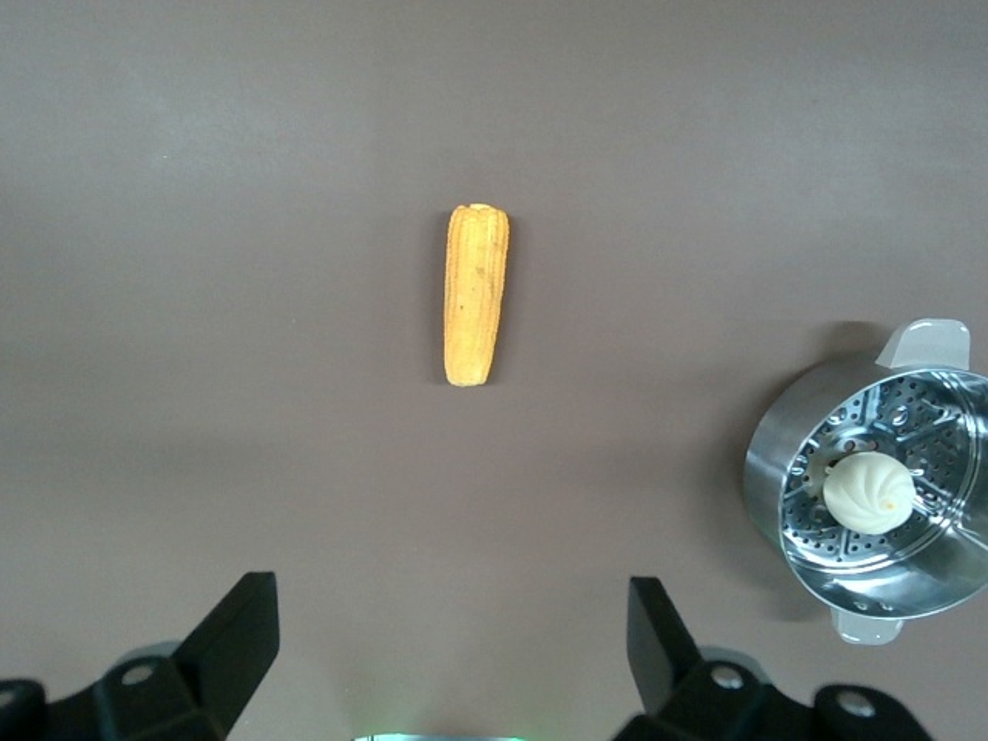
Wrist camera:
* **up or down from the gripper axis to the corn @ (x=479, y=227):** Up.
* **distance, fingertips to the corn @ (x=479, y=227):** 372 mm.
